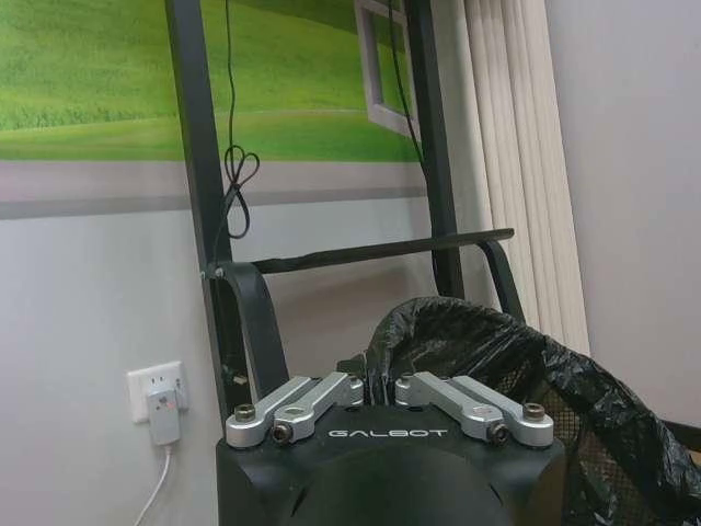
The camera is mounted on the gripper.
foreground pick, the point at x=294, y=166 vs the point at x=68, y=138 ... the point at x=68, y=138
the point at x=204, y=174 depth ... 634 millimeters
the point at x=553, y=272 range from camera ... 1110 millimeters
